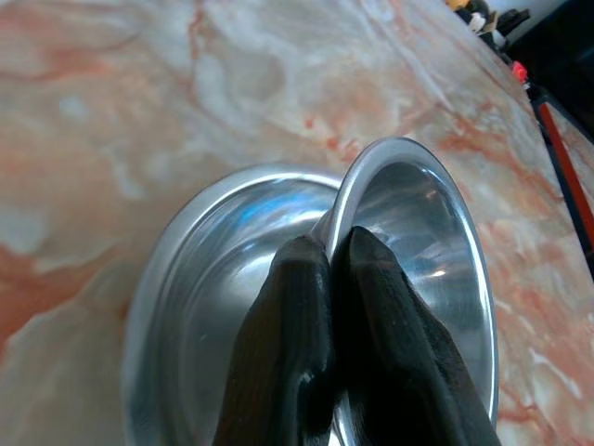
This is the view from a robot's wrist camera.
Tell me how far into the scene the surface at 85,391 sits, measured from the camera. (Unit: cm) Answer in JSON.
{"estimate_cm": 12.6}
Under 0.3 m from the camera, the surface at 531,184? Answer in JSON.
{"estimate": false}
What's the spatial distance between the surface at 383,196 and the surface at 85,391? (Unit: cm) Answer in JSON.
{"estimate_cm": 12.7}
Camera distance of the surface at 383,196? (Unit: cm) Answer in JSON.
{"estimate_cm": 14.7}
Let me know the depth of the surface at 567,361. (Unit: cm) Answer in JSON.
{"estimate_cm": 33.3}
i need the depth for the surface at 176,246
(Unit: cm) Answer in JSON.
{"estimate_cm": 15.9}
